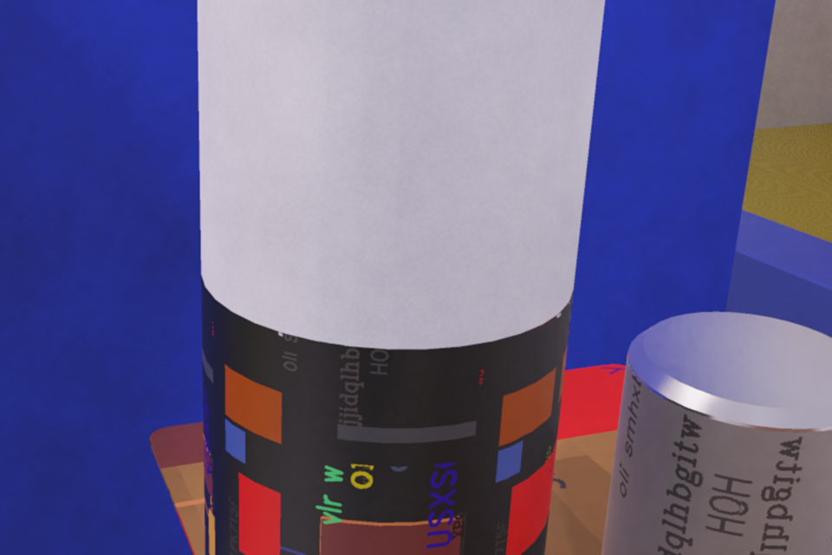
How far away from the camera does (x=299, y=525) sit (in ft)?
0.88

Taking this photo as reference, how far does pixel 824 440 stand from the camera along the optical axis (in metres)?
0.33

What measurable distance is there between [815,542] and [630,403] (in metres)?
0.07

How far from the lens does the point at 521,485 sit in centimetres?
27.8

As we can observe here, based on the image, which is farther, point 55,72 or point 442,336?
point 55,72

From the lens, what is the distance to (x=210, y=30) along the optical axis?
24.7 centimetres

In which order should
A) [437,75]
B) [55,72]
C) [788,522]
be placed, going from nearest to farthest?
[437,75] < [788,522] < [55,72]

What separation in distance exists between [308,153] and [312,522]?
0.08 m

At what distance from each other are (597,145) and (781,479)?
1.642ft

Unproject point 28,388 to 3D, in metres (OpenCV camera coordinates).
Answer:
(-0.200, 0.057, 0.625)

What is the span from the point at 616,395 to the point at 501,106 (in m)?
0.36

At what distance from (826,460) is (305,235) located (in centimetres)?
17.5

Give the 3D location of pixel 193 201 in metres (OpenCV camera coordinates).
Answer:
(-0.119, -0.040, 0.645)

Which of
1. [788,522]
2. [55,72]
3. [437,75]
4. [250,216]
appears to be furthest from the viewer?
[55,72]

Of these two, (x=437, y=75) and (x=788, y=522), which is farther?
(x=788, y=522)

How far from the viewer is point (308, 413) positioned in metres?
0.26

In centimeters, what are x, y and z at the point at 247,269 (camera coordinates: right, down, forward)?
(-3.5, -0.2, 25.4)

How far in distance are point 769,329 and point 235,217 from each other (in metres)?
0.20

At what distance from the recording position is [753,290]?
7.263ft

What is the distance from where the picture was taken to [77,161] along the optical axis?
59.9 cm

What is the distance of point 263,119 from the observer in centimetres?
23.9

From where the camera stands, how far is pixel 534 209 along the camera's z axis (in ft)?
0.82

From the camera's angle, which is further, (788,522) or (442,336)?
(788,522)
